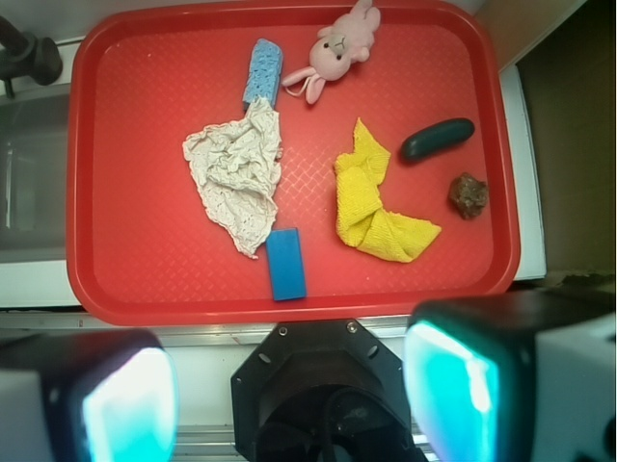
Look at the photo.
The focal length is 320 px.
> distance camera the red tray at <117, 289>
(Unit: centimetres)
29.5 cm
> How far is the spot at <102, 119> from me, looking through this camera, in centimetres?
30.7 cm
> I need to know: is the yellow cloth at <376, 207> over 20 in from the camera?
No
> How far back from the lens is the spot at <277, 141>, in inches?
11.4 in
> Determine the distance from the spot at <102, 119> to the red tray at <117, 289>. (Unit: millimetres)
169 mm
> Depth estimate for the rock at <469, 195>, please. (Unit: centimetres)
27.0 cm
